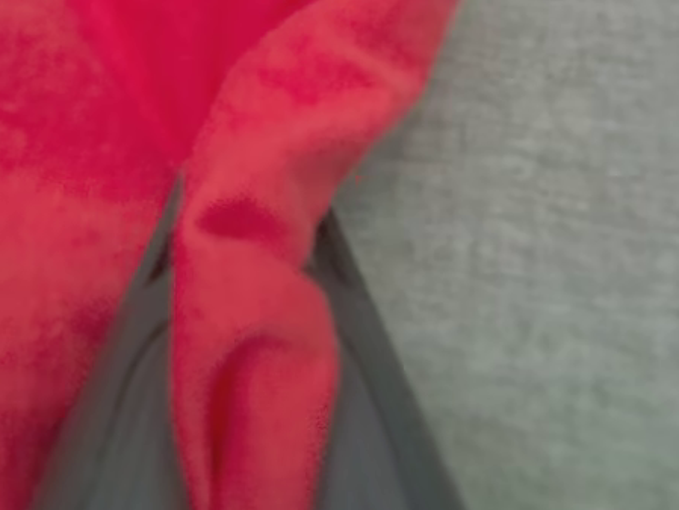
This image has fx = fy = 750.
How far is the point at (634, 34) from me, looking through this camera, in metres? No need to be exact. 0.11 m.
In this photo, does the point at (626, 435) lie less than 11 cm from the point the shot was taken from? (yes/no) Yes
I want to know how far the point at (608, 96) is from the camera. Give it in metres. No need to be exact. I'd say 0.11 m.
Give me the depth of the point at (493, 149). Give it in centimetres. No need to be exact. 10 cm.
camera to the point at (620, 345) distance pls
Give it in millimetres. About 92 mm.
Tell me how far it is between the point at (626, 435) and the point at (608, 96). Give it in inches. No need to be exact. Estimated: 2 in.
